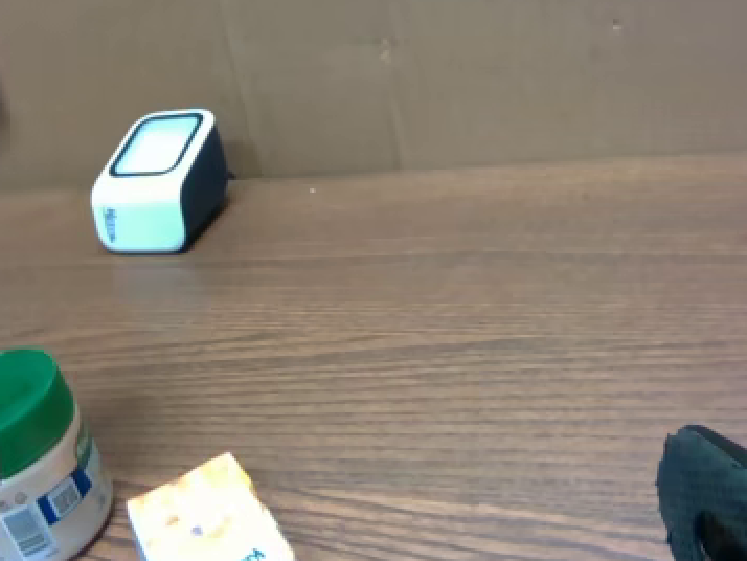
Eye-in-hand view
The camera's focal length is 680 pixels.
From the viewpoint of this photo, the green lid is 11.7 inches away.
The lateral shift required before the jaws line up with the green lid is 5.9 inches left.
